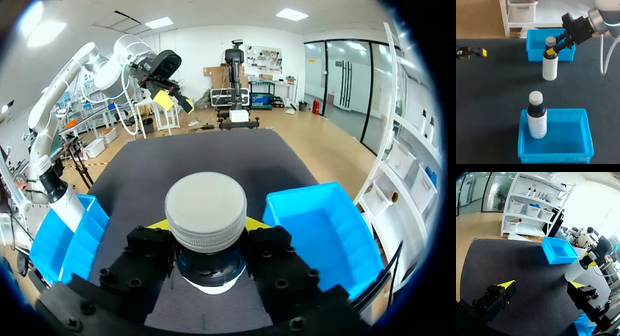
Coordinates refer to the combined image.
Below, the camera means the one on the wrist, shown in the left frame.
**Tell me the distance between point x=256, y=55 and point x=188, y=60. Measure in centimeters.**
187.9

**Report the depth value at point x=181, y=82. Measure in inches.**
136.2

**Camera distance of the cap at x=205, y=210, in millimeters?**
62

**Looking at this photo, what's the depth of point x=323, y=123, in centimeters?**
273.3

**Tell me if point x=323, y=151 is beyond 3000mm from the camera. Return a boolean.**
False

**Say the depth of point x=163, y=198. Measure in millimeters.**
330

